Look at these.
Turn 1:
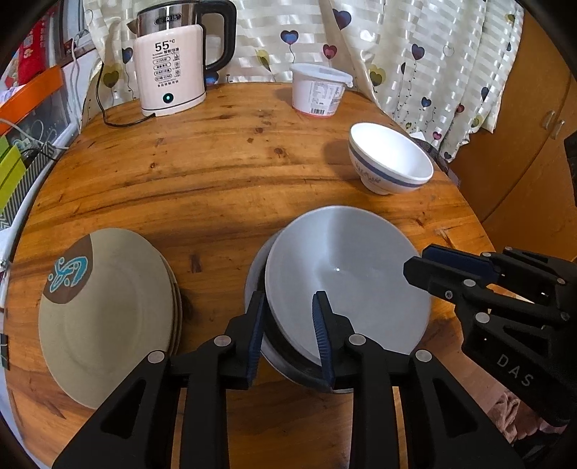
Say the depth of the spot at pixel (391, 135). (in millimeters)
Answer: 256 mm
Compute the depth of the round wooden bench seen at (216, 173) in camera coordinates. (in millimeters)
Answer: 247 mm
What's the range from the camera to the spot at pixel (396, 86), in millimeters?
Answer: 502 mm
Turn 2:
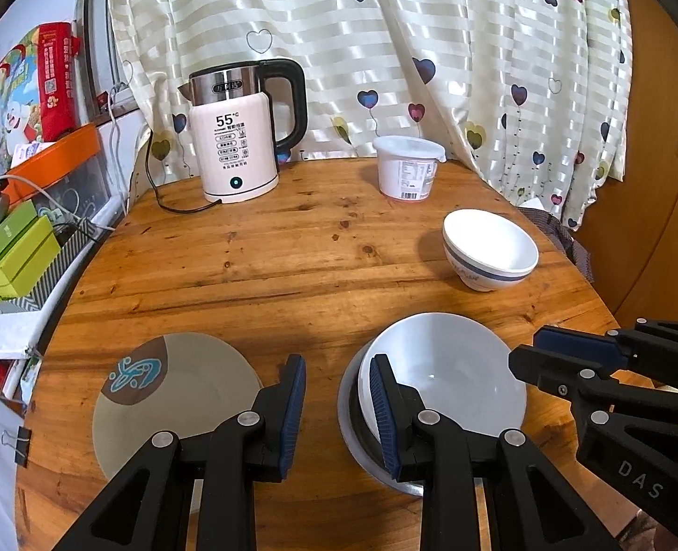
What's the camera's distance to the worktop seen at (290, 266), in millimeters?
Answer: 332 mm
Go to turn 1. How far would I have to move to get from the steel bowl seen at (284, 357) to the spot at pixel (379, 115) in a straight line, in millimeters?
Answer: 548 mm
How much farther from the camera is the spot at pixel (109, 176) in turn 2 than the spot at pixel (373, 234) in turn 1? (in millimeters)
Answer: 378 mm
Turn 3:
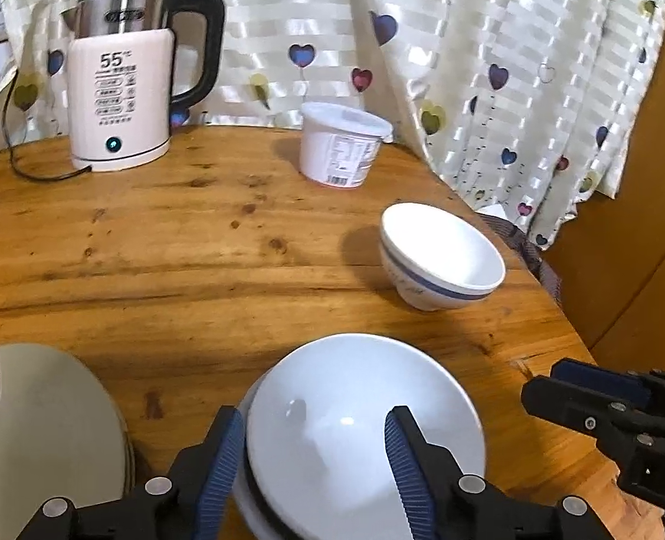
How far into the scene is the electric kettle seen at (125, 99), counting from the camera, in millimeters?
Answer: 343 mm
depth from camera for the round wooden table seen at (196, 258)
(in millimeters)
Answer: 294 mm
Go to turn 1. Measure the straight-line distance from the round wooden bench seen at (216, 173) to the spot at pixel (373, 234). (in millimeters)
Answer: 190 mm
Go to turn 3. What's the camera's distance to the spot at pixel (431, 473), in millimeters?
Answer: 79 mm
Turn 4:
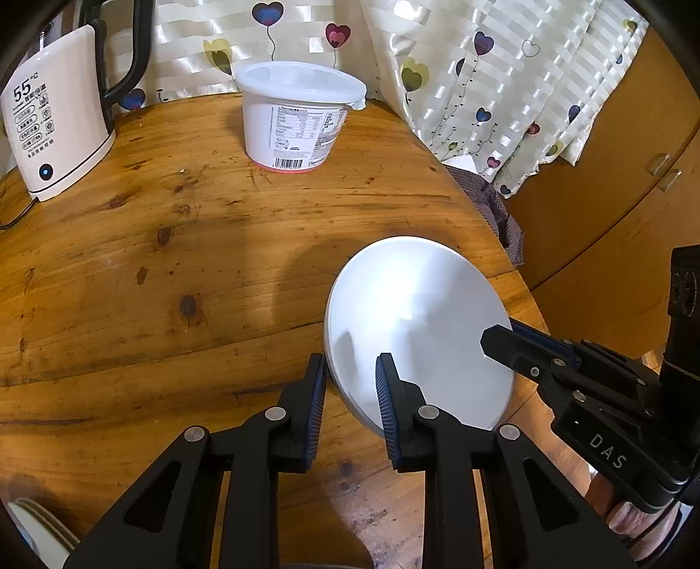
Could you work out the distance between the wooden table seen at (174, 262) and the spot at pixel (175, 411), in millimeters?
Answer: 102 mm
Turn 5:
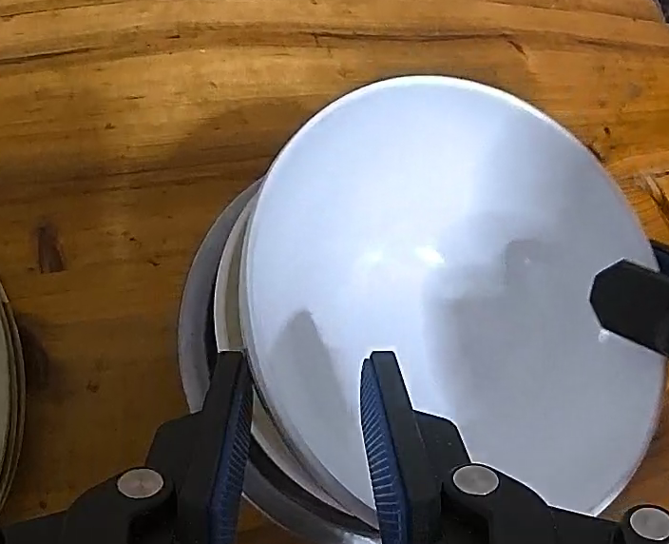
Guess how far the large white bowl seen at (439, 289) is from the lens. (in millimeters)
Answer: 171 mm
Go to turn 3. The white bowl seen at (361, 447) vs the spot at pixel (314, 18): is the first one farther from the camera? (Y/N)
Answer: N
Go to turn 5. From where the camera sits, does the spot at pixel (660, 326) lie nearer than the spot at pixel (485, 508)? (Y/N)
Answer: N
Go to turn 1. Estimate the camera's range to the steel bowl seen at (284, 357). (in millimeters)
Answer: 115 mm
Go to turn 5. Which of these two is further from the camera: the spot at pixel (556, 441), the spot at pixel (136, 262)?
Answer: the spot at pixel (136, 262)
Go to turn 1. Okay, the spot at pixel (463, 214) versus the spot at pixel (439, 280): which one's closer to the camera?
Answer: the spot at pixel (439, 280)
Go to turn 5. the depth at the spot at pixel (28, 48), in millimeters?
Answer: 217 mm
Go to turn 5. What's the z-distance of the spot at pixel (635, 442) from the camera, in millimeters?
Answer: 130 mm
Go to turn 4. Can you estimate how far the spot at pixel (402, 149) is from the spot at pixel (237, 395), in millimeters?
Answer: 340 mm
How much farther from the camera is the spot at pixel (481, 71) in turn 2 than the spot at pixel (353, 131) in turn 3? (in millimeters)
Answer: 91 mm
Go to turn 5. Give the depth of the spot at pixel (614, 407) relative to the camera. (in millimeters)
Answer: 140 mm
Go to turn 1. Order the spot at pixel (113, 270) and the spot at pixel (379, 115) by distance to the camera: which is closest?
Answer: the spot at pixel (113, 270)
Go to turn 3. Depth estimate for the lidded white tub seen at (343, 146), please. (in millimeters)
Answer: 411 mm
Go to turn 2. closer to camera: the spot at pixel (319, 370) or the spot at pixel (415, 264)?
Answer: the spot at pixel (319, 370)
